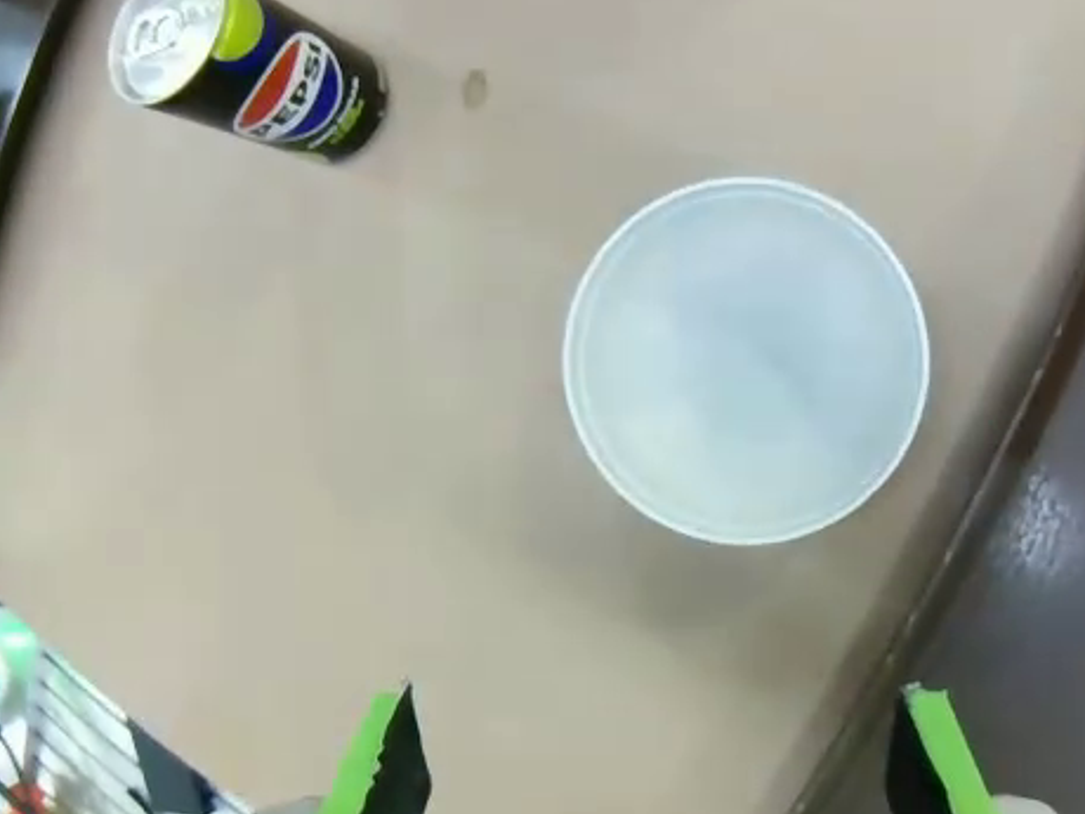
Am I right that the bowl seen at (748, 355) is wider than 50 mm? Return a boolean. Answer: true
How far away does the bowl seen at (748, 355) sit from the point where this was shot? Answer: 29.9 cm
